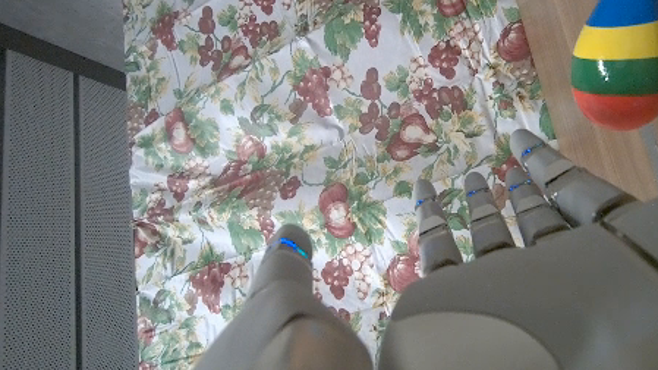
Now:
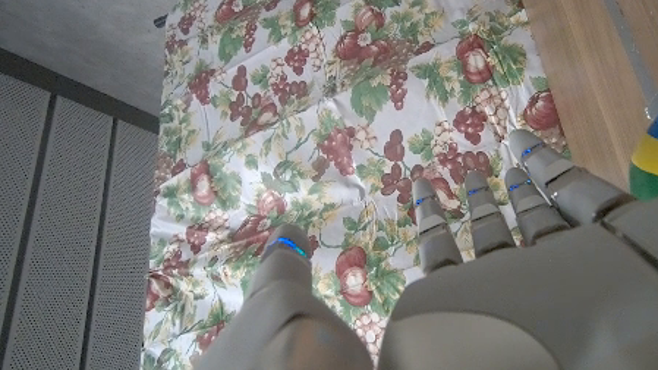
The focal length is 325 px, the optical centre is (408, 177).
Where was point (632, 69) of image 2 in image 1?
out of view
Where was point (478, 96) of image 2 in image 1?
[452, 29]
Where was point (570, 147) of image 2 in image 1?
[540, 77]
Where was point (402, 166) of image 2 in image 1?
[379, 104]
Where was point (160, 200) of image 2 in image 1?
[136, 150]
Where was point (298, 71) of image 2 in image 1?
[267, 10]
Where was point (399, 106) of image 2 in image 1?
[373, 43]
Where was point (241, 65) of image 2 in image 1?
[206, 6]
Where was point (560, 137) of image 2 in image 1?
[531, 68]
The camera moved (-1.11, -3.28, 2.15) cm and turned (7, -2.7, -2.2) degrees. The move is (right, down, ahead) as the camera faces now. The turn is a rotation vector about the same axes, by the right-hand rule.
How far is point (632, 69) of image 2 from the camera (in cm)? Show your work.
Same point in image 1: out of view, so can't triangulate
Estimated depth ~ 26.4 cm
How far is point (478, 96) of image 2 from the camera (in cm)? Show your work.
Same point in image 1: (452, 29)
Lens distortion: small, but non-square pixels can throw off triangulation
Estimated depth ~ 57.6 cm
